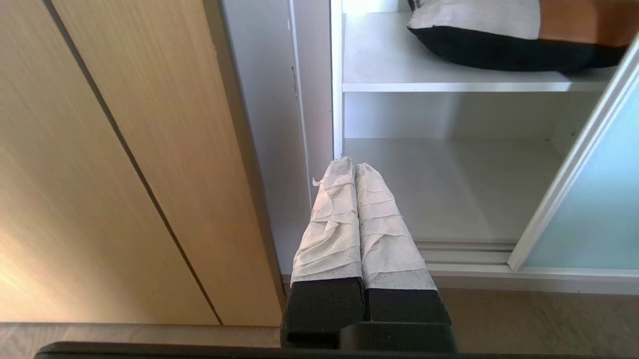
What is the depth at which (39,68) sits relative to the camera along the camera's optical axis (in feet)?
1.230

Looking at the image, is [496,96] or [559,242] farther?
[496,96]

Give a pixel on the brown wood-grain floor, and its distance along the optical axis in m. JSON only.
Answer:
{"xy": [539, 313], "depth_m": 0.814}

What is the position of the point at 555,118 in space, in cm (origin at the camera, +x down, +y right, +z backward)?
(-24.1, 85.1, -116.7)

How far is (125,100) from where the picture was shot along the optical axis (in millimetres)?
397

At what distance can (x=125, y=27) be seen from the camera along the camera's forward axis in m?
0.340

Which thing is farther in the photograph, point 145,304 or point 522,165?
point 522,165

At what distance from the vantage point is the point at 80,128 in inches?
16.93

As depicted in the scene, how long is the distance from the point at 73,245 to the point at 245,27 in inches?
20.54

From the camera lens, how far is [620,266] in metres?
0.799

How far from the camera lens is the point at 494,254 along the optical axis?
0.879 m

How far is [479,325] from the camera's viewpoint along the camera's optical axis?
79.2 centimetres

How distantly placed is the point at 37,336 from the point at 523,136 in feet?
5.468

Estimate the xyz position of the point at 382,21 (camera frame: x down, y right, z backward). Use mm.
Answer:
(-455, 173, -898)

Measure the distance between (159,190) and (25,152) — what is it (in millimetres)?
188

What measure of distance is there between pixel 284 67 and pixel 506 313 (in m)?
0.797

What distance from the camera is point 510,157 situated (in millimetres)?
1159

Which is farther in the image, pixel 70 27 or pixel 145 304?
pixel 145 304

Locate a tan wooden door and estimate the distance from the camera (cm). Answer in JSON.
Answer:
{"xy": [125, 164], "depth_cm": 47.0}
